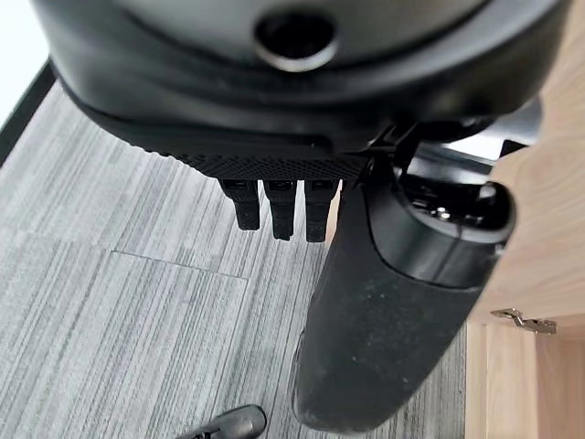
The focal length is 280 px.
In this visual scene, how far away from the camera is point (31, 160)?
1.900 feet

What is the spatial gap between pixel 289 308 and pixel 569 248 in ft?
1.42

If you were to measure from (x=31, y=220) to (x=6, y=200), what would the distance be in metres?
0.07

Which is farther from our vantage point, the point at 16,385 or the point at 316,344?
the point at 16,385

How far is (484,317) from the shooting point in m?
0.51

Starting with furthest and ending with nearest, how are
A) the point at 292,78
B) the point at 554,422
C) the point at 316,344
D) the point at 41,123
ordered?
1. the point at 41,123
2. the point at 554,422
3. the point at 316,344
4. the point at 292,78

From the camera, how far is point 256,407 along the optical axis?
502 mm

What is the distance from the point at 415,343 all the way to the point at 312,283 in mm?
520

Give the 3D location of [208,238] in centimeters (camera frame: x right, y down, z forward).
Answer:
(-20.1, 1.7, 57.6)

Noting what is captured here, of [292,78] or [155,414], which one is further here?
[155,414]

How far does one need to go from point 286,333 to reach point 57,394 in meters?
0.41

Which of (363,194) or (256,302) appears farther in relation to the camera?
(256,302)

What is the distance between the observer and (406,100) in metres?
0.05

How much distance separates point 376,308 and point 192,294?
0.54 metres

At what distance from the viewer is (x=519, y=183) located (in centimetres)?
21.6

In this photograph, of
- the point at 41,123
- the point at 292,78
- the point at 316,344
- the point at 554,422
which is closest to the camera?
the point at 292,78

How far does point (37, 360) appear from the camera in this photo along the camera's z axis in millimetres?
480

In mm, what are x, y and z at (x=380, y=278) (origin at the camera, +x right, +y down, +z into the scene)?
(16, 11, 60)

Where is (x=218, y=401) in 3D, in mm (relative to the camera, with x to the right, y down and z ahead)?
(-157, 306, 498)

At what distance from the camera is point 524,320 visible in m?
0.43

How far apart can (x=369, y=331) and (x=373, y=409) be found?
23 mm

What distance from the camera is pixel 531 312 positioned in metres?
0.40

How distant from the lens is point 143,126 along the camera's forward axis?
5.6cm
